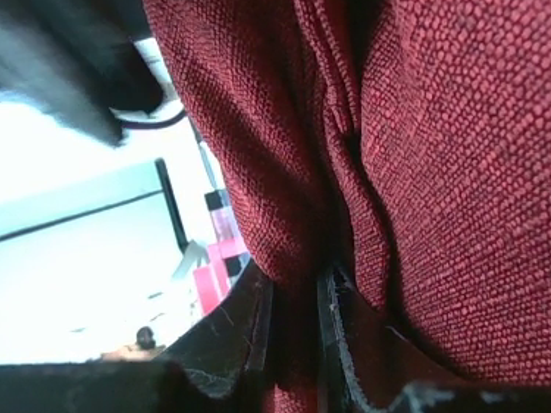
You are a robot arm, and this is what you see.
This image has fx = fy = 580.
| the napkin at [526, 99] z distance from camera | 61 mm |
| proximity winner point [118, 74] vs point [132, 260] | point [118, 74] |
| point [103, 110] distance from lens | 80 mm |
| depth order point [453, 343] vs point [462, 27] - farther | point [453, 343] |
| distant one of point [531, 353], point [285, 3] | point [285, 3] |
